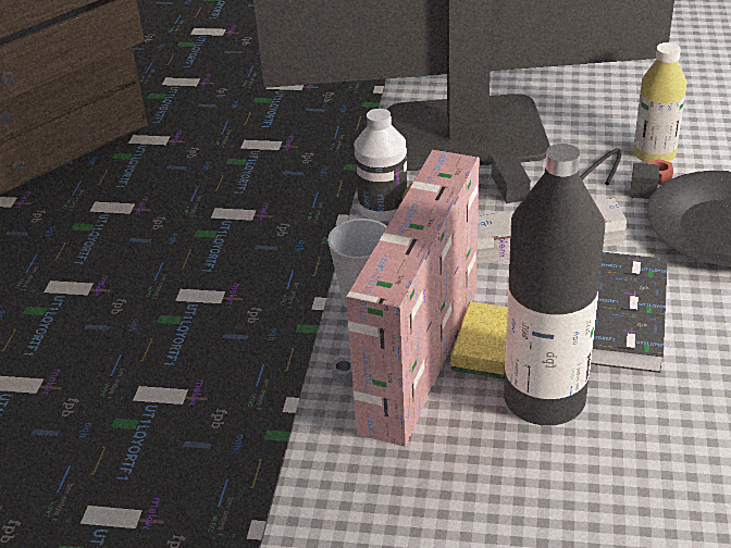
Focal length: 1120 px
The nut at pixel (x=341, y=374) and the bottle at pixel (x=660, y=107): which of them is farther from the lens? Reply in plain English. The bottle lies farther out.
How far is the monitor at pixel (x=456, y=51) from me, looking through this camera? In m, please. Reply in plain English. Depth: 1.49 m.
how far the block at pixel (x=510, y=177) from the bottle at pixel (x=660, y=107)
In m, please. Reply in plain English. I'd say 0.22 m.
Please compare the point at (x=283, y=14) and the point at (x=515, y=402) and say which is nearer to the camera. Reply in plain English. The point at (x=515, y=402) is the nearer one.
